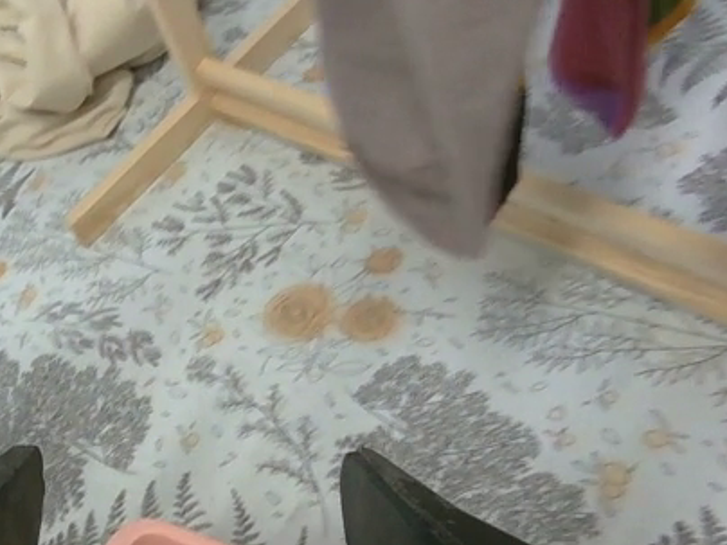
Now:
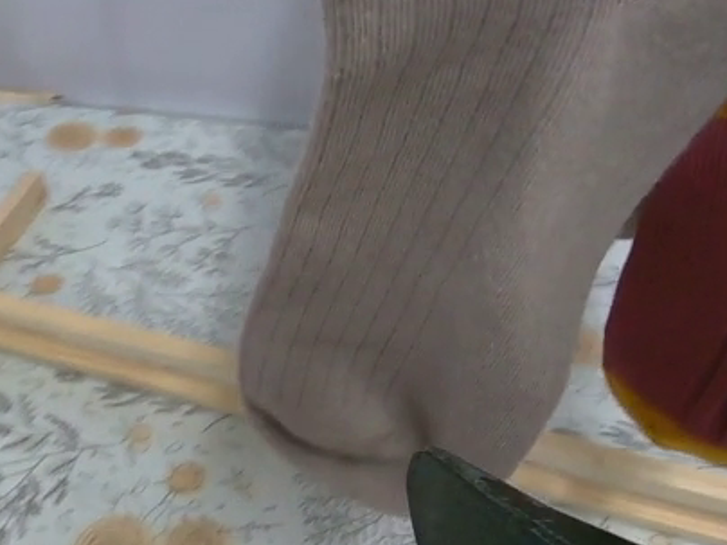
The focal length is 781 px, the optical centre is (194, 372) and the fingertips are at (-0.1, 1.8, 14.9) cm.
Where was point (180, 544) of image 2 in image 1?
[357, 316]
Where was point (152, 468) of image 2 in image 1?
[356, 248]
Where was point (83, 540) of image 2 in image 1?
[278, 298]
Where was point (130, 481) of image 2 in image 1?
[333, 256]
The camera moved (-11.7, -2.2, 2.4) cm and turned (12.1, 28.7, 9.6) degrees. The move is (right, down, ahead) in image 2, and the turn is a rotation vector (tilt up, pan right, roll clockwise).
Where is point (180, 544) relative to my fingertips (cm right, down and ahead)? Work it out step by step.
Same point in image 1: (357, 316)
Lens distortion: small
Corrected for the turn = (357, 316) rotated by (-12.1, -28.7, -9.6) degrees = (-41, 492)
Parallax in x = -41 - 180 = -221 px
Pixels from centre = -41 - 194 = -235 px
Depth = (focal length * move right - pixels from centre * move ahead) / parallax = (781 * (-11.7) - (-235) * 2.4) / (-221) = (-9137.7 - (-564)) / (-221) = -8573.7 / (-221) = 38.8 cm
Right of the camera = (x - centre x) * depth / focal length = (180 - 194) * 38.8 / 781 = -0.7 cm
Down from the camera = (y - centre y) * depth / focal length = (544 - 372) * 38.8 / 781 = 8.5 cm
Offset = (right, down, depth) - fingertips = (-0.7, 8.5, 38.8) - (-0.1, 1.8, 14.9) = (-0.6, 6.7, 23.9) cm
Between the fingers? no
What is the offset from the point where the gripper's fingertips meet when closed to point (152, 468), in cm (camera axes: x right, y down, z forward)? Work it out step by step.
Same point in image 1: (356, 248)
Lens distortion: small
Corrected for the turn = (356, 248) rotated by (-12.1, -28.7, -9.6) degrees = (-53, 424)
Parallax in x = -53 - 152 = -205 px
Pixels from centre = -53 - 194 = -247 px
Depth = (focal length * move right - pixels from centre * move ahead) / parallax = (781 * (-11.7) - (-247) * 2.4) / (-205) = (-9137.7 - (-592.8)) / (-205) = -8544.9 / (-205) = 41.7 cm
Right of the camera = (x - centre x) * depth / focal length = (152 - 194) * 41.7 / 781 = -2.2 cm
Down from the camera = (y - centre y) * depth / focal length = (468 - 372) * 41.7 / 781 = 5.1 cm
Offset = (right, down, depth) - fingertips = (-2.2, 5.1, 41.7) - (-0.1, 1.8, 14.9) = (-2.1, 3.3, 26.8) cm
Between the fingers? no
